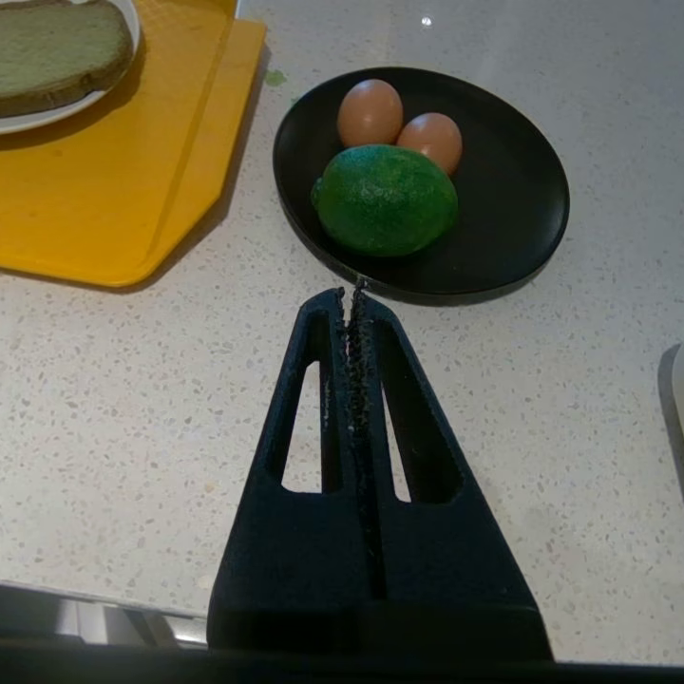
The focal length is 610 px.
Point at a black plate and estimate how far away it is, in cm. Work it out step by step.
Pixel: (496, 248)
Endpoints: (275, 138), (563, 234)
Apparent span = sqrt((563 - 275)^2 + (234 - 138)^2) = 304 px
Real span ≈ 20.0 cm
Distance from the camera = focal length * real span / apparent span = 610 * 20.0 / 304 = 40.1 cm
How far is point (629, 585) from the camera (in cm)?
31.6
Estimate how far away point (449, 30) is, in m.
0.510
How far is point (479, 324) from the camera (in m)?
0.380
